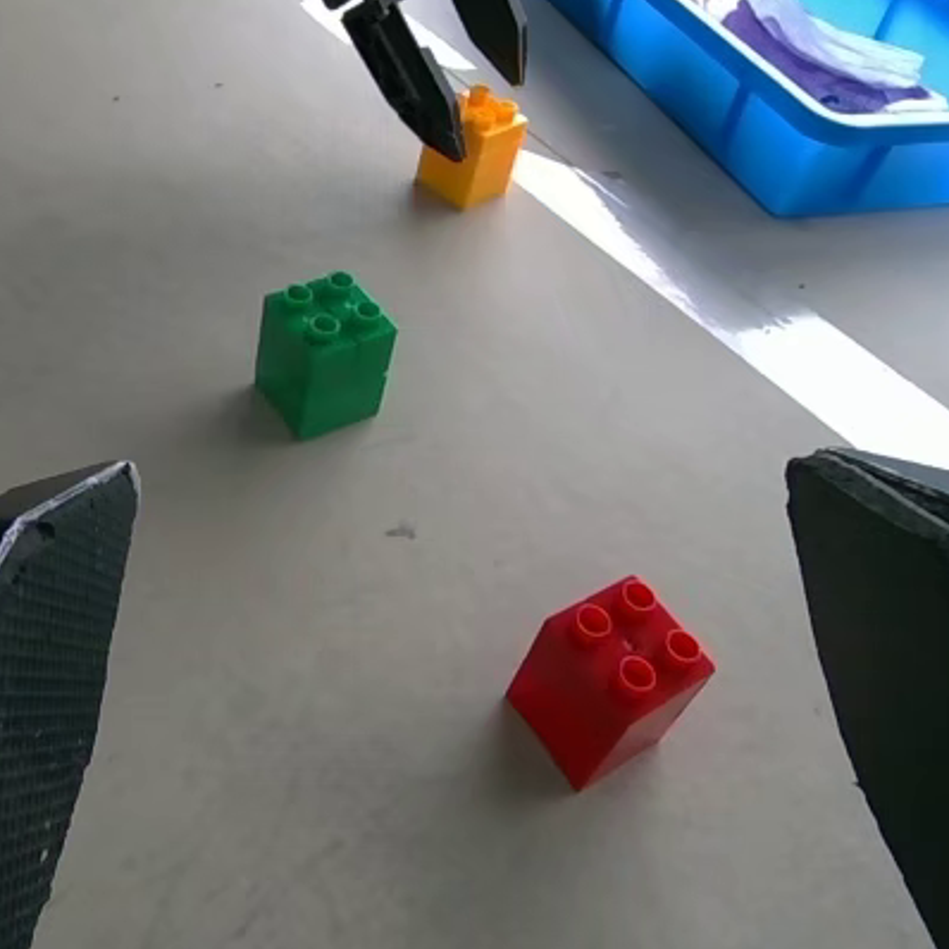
how wide is the red cube at x=613, y=668, more than 10cm?
no
I'd like the distance from the camera to the red cube at x=613, y=668. I need it in cm.
21.0cm
Distance from the green cube at x=327, y=337 to the red cube at x=613, y=668 (cm)?
11.9cm
